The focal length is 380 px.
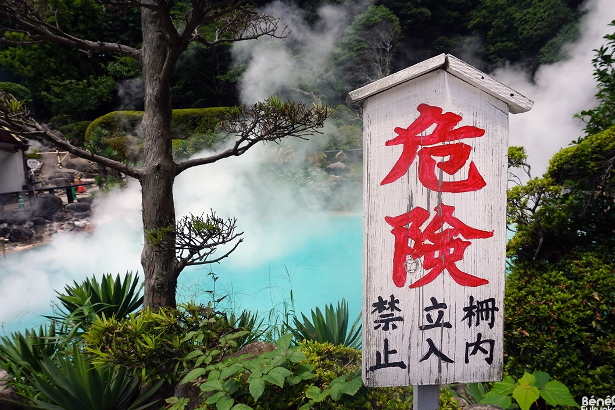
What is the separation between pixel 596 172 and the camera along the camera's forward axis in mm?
2215

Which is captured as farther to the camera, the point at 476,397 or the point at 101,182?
the point at 101,182

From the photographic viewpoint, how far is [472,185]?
1301mm

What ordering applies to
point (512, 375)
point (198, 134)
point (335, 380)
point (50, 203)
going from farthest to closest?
point (198, 134) > point (50, 203) > point (512, 375) > point (335, 380)

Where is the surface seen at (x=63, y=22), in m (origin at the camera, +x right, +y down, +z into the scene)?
(-8.13, -6.07, 12.57)

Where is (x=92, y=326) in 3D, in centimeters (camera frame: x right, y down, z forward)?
(-113, 64, 199)

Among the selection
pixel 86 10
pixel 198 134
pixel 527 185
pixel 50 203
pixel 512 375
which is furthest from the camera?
pixel 86 10

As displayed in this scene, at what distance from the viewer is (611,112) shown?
2795 mm

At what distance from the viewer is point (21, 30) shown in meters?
2.33

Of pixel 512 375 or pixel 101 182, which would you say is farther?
pixel 101 182

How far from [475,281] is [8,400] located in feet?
7.63

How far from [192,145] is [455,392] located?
950cm

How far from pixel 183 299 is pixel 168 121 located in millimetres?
2801

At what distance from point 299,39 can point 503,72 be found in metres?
7.14

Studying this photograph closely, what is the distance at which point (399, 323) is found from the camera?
1317mm

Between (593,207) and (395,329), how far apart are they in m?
1.67

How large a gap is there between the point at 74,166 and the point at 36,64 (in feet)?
16.2

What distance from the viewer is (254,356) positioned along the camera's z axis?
1.84 m

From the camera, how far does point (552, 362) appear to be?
74.6 inches

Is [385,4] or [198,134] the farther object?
[385,4]

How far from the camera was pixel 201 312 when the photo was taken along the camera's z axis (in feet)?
7.14

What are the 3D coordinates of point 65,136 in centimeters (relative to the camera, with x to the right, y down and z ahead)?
(-811, -228, 1268)

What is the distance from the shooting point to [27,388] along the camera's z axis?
2048 millimetres
